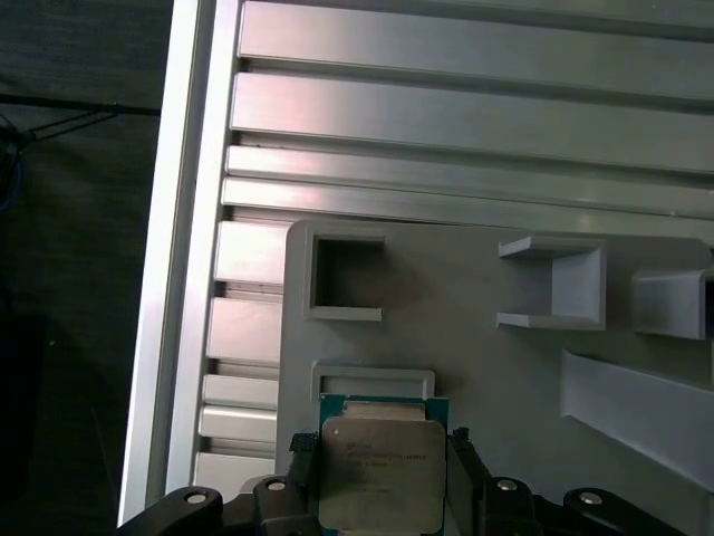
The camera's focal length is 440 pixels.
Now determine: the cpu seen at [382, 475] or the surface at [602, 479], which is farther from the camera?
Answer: The surface at [602, 479].
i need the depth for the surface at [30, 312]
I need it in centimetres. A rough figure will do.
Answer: It's about 108 centimetres away.
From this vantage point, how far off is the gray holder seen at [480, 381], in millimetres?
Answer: Roughly 221 millimetres from the viewpoint.
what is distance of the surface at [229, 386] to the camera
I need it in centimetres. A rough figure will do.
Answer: Roughly 23 centimetres from the viewpoint.
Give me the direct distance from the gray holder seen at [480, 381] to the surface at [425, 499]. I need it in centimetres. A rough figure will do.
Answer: Around 9 centimetres.
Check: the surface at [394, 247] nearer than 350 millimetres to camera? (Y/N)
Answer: Y
